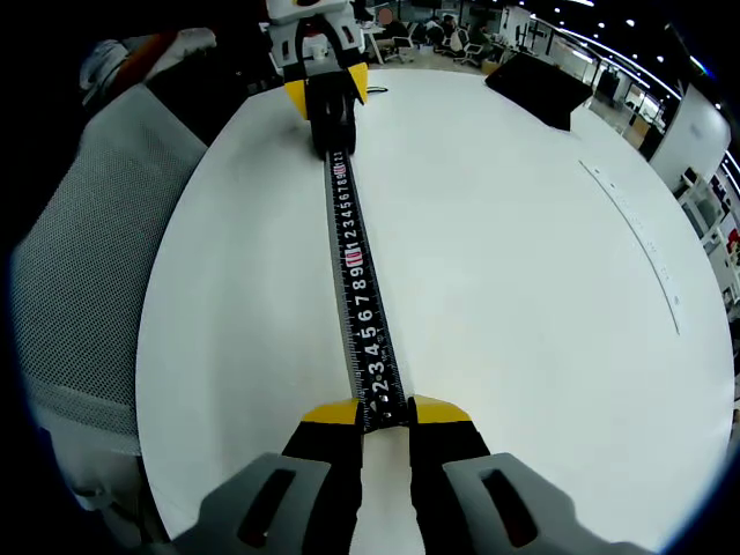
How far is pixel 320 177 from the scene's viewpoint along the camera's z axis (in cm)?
21.4

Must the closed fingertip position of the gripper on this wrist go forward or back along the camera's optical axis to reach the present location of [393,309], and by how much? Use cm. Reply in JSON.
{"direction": "forward", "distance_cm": 2.5}

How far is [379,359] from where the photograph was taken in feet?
0.408

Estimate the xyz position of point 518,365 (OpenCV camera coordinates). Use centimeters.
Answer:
(8.7, 5.1, 13.0)

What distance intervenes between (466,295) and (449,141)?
19.8 cm

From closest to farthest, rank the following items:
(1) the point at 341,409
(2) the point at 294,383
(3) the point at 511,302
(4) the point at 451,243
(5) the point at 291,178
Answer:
(1) the point at 341,409, (2) the point at 294,383, (3) the point at 511,302, (4) the point at 451,243, (5) the point at 291,178

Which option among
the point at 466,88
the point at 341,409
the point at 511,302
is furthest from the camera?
the point at 466,88

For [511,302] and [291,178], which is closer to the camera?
[511,302]

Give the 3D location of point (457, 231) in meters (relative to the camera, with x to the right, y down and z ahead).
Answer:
(0.060, -0.040, 0.179)

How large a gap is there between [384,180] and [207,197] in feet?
0.657

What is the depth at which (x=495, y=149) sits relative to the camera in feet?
0.790

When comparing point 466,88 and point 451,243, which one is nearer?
point 451,243

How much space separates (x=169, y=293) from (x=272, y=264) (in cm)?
11.1

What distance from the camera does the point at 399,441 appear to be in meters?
0.113

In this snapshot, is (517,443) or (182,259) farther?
(182,259)

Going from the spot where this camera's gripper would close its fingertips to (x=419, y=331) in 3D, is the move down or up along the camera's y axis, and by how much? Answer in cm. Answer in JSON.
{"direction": "up", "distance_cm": 3.4}

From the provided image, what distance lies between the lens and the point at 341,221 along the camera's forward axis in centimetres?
17.2

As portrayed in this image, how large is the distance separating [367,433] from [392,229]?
0.138 meters

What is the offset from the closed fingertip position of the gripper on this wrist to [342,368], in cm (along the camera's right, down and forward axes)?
(-2.5, -1.3, 0.9)

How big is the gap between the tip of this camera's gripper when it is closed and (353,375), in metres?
0.022

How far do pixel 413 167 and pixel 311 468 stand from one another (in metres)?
0.239

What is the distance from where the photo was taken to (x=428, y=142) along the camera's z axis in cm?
24.1

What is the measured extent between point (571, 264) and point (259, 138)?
0.400m

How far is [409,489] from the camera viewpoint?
9.9 cm

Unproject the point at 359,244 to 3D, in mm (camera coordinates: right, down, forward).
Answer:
(-13, -26, 161)

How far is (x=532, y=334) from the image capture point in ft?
0.457

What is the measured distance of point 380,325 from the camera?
0.439 ft
